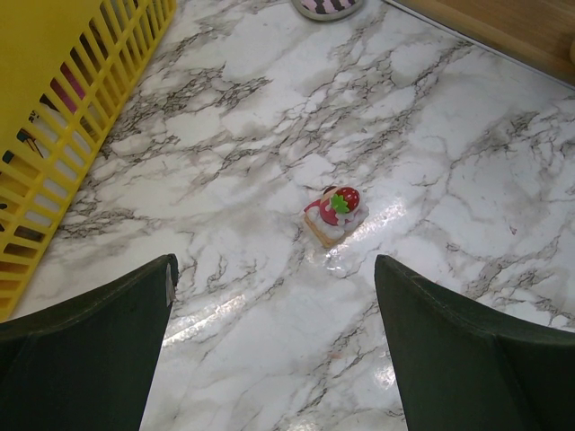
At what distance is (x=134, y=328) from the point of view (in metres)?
0.110

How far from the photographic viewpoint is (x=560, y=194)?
369 mm

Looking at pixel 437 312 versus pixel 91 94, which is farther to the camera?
pixel 91 94

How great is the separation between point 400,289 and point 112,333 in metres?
0.088

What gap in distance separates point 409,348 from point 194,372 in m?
0.242

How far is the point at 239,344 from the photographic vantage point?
308mm

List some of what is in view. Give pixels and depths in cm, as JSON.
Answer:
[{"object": "strawberry cake toy", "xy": [334, 214], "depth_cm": 29.5}, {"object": "desk", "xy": [431, 135], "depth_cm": 38.4}]

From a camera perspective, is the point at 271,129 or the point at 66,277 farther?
the point at 271,129

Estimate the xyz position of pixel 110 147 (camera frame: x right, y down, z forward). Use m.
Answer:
(-0.185, -0.074, 0.360)

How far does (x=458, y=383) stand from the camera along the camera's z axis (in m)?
0.077

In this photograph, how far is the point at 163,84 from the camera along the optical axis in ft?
1.268

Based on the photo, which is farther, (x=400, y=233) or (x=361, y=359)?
(x=400, y=233)

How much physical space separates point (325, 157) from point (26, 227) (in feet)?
0.899

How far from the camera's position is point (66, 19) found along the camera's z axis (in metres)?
0.247

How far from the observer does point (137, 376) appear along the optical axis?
112 mm

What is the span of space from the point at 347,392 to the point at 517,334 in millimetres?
265

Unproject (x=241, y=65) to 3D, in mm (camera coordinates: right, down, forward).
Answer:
(-56, -177, 400)

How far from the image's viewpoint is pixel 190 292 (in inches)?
12.58
